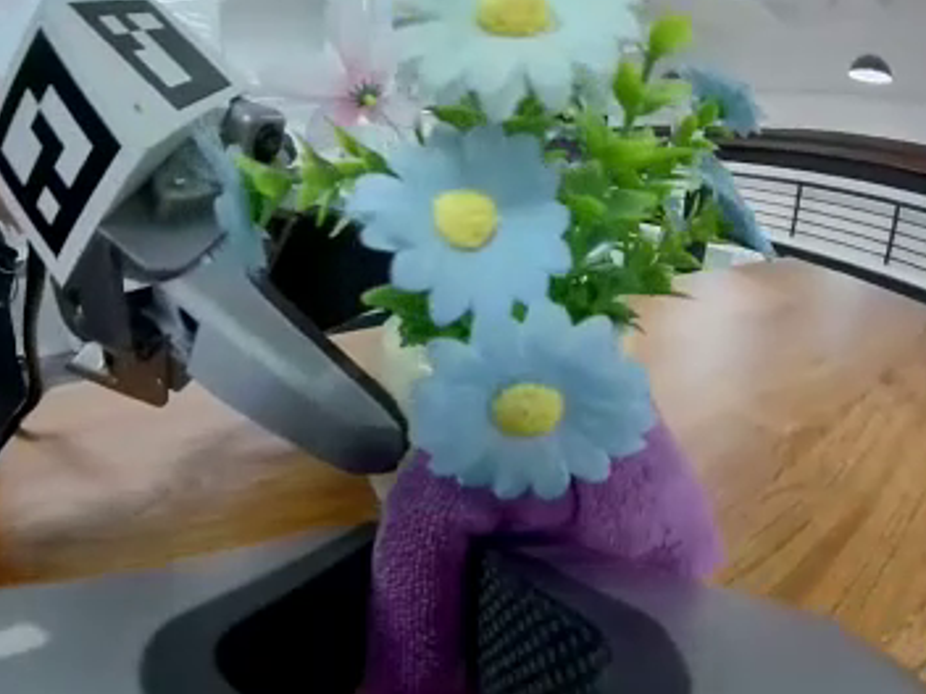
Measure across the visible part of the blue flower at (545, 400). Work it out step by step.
Physical size ≈ 5.8 cm
Edge pixels: (414, 438), (642, 373)
Apparent size = √((642 − 414)² + (438 − 373)²) = 237 px
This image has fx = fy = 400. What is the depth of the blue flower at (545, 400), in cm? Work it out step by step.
Distance = focal length × physical size ÷ apparent size = 400 × 5.8 ÷ 237 = 9.8 cm
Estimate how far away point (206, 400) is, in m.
0.25
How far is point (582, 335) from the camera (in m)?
0.09
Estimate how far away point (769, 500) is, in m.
0.14
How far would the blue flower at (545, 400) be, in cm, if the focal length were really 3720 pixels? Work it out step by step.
Distance = focal length × physical size ÷ apparent size = 3720 × 5.8 ÷ 237 = 91.0 cm
